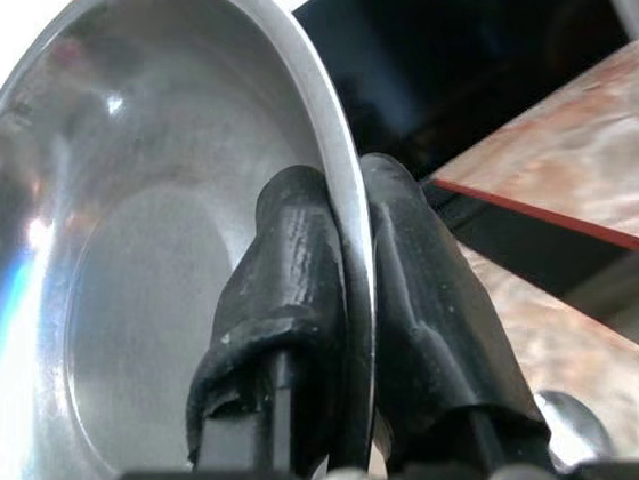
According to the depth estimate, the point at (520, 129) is 85 cm from the camera.
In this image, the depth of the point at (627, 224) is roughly 43 cm.
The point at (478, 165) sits 82 cm from the camera.
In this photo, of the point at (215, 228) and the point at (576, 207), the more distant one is the point at (576, 207).
